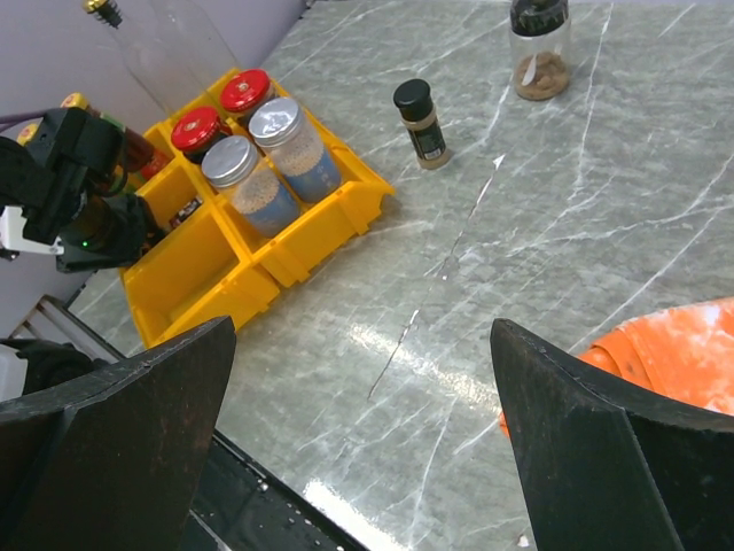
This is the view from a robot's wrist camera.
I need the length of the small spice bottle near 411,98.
10.8 centimetres.

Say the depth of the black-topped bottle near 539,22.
47.0 centimetres.

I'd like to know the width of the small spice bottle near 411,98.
3.4 centimetres.

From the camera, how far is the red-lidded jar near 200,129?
52.4 centimetres.

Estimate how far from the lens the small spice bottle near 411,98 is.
47.4 centimetres.

